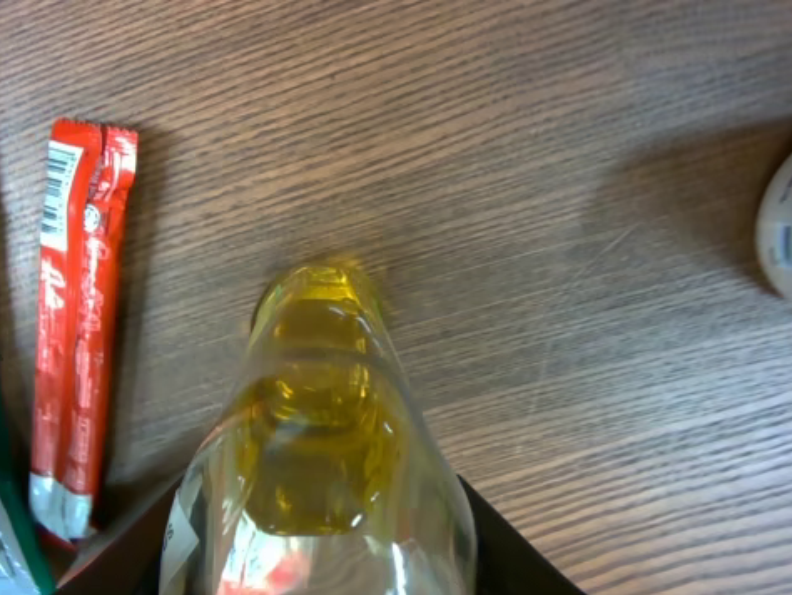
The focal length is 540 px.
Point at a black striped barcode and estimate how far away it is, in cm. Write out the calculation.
Pixel: (64, 156)
Edges: (49, 246), (65, 144)
Size in the image = √((65 − 49)² + (246 − 144)²) = 103 px
Physical size ≈ 3.3 cm
Depth = focal length × physical size / size in the image = 540 × 3.3 / 103 = 17.3 cm
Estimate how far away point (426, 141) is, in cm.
17.6
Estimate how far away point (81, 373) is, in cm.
17.8
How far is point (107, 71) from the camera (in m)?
0.171
